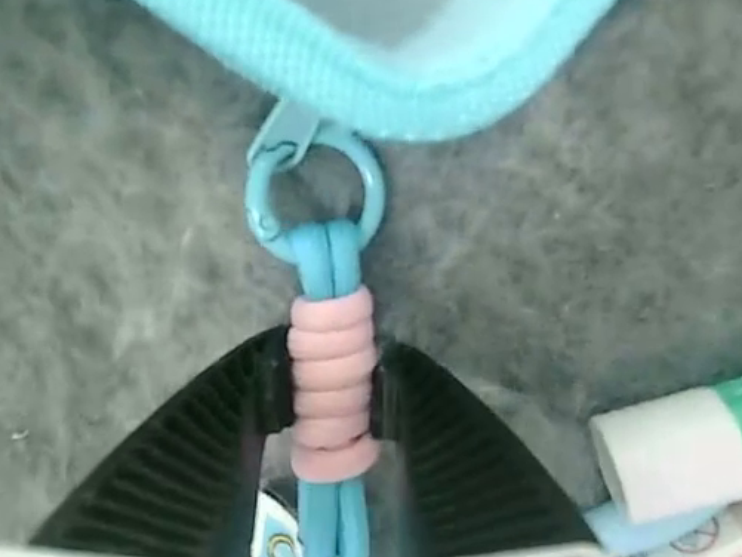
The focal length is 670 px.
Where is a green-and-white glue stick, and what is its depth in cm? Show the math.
Pixel: (719, 439)
Opposite edges: (710, 386), (740, 500)
Size in the image = sqrt((740 - 710)^2 + (500 - 386)^2) = 118 px
True size ≈ 2.1 cm
Distance = focal length * true size / size in the image = 670 * 2.1 / 118 = 11.9 cm
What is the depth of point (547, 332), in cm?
12.6
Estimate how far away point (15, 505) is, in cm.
14.0
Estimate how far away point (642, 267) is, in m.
0.121
